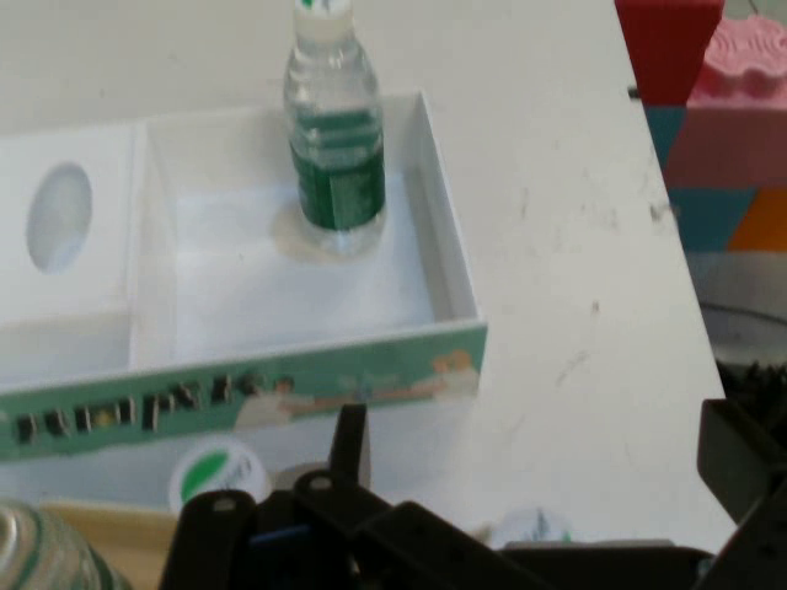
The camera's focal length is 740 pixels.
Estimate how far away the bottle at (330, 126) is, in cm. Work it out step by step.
Physical size: about 5.6 cm
Opposite edges: (290, 132), (381, 119)
Size in the image = sqrt((381 - 290)^2 + (132 - 119)^2) = 92 px
Depth = focal length * physical size / size in the image = 740 * 5.6 / 92 = 45.0 cm
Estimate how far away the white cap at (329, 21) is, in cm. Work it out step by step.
Physical size: about 3.0 cm
Opposite edges: (294, 21), (352, 21)
Size in the image = 352 - 294 = 58 px
Depth = focal length * physical size / size in the image = 740 * 3.0 / 58 = 38.3 cm
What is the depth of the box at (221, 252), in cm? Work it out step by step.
Physical size: about 21.4 cm
Opposite edges: (201, 114), (248, 426)
Size in the image = sqrt((248 - 201)^2 + (426 - 114)^2) = 316 px
Depth = focal length * physical size / size in the image = 740 * 21.4 / 316 = 50.1 cm
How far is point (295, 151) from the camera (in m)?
0.46
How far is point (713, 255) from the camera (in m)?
1.25
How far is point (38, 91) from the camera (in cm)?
64.4
